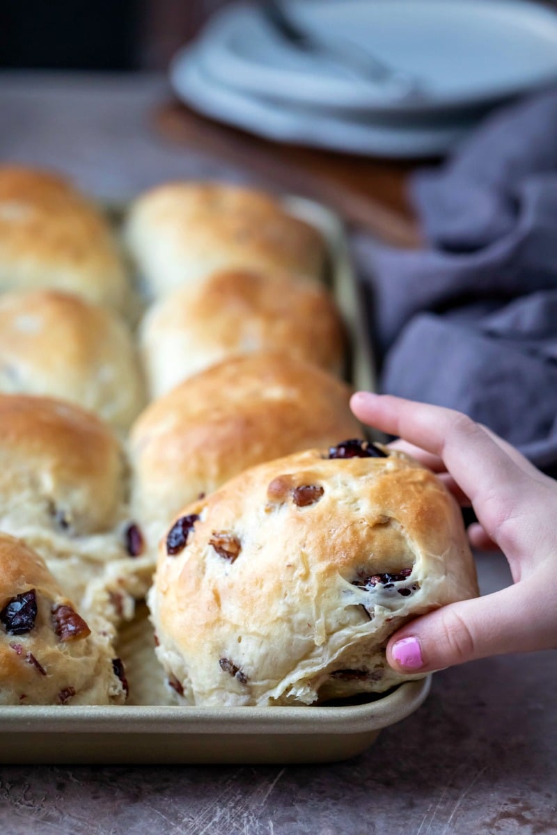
Side to side, the width of the dinner roll @ (304, 577) is about 0.09 m.
Of the white plate @ (308, 120) and the dried cranberry @ (356, 450), the one nearer the lens is the dried cranberry.
The camera sees the dinner roll @ (304, 577) at a depth of 0.36 m.
Measured in 3D, the distance from the dried cranberry @ (356, 450) to the dinner roll @ (304, 577) is 0.05 m.
